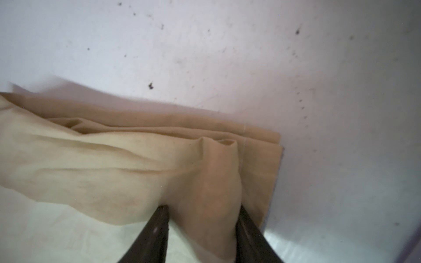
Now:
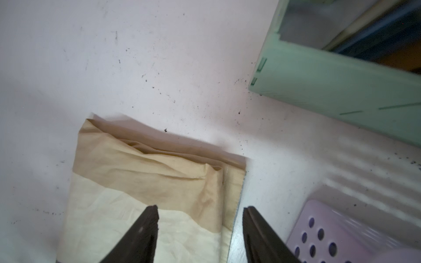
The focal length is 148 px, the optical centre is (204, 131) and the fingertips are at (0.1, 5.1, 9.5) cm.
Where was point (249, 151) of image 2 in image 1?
[318, 109]
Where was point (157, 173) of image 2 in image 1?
[115, 167]
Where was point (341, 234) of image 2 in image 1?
out of view
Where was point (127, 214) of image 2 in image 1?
[79, 240]
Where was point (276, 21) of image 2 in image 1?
out of view
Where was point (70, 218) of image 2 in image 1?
[4, 248]
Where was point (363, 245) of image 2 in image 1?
out of view
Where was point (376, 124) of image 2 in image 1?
out of view
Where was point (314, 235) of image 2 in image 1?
out of view
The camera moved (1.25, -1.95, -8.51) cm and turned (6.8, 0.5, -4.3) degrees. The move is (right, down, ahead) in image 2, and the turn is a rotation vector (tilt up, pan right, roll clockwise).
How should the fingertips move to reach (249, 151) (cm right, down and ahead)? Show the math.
Same point in image 1: (318, 109)
Lens distortion: small
Corrected for the turn = (318, 109) rotated by (-6.8, -0.5, 4.3) degrees = (316, 135)
Parallax in x = 316 - 249 = 67 px
Pixels from centre = 316 - 204 = 112 px
Depth = (focal length · move right - pixels from centre · move ahead) / parallax = (148 · 1.25 - 112 · (-8.51)) / 67 = (185 - (-953.12)) / 67 = 1138.12 / 67 = 17.0 cm
Right of the camera ≈ 5.2 cm
Down from the camera ≈ 2.1 cm
From the fingertips = (right, down, depth) - fingertips = (5.2, 2.1, 17.0) - (0.1, 5.1, 9.5) = (5.1, -3.0, 7.5) cm
Would the fingertips close on that exact spot? no
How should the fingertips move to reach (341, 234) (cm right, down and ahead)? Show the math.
Same point in image 1: out of view, so can't triangulate
Depth ≈ 10.0 cm
Right of the camera ≈ 9.3 cm
Down from the camera ≈ 6.5 cm
From the fingertips = (right, down, depth) - fingertips = (9.3, 6.5, 10.0) - (0.1, 5.1, 9.5) = (9.2, 1.4, 0.5) cm
Would the fingertips close on that exact spot? no
